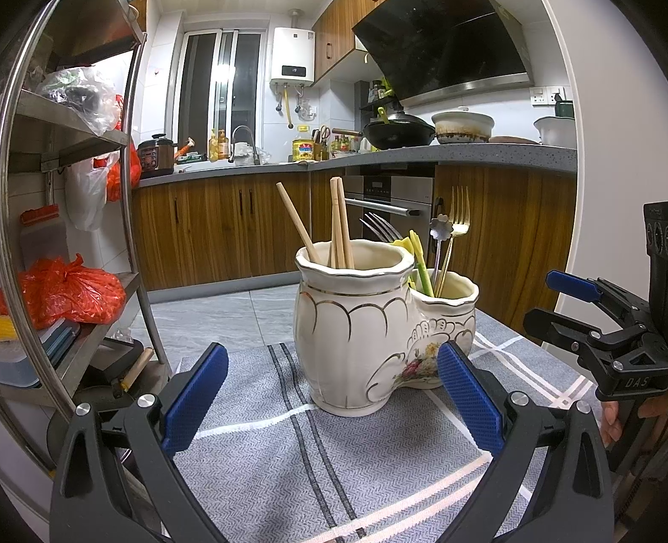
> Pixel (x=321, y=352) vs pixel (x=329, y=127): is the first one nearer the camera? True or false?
true
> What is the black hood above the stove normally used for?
Drawing away cooking smoke and fumes
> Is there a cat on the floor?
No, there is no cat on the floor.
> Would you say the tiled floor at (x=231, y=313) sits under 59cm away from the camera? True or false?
false
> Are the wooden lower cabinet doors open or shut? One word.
Shut
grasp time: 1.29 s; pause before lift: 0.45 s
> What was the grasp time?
1.29 s
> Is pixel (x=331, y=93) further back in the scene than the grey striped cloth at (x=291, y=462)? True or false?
true
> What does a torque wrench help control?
How tightly a bolt is turned
